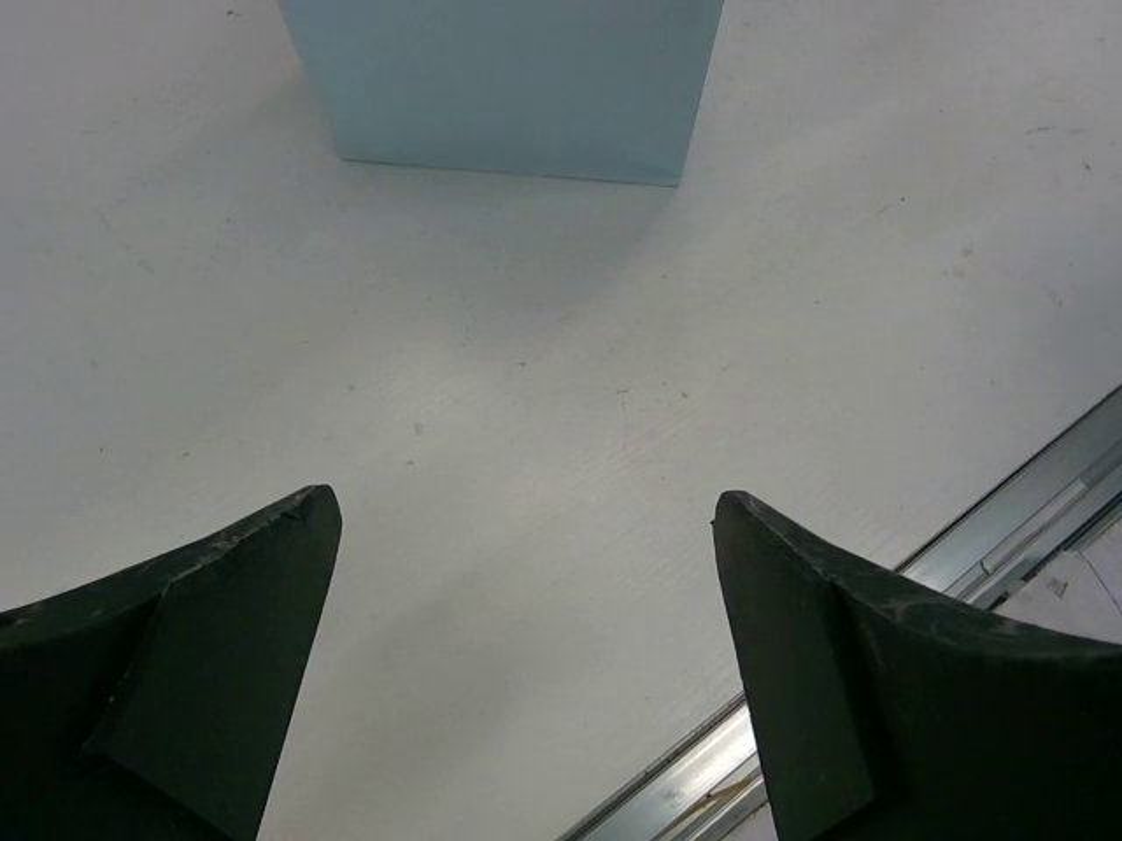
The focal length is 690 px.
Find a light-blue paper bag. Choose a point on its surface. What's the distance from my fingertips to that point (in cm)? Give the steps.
Where the fingertips would meet: pixel (522, 505), depth ≈ 14.9 cm
Light-blue paper bag: pixel (582, 88), depth ≈ 34.7 cm
Ahead = object depth - fingertip depth = 34.7 - 14.9 = 19.8 cm
Right of the fingertips ≈ 2.3 cm
Down from the fingertips ≈ -18.9 cm
Straight-line distance = √(ahead² + right² + down²) = √(19.8² + 2.3² + (-18.9)²) = 27.5 cm
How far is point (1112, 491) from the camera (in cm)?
35.2
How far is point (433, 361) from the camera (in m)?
0.381
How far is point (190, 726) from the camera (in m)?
0.090
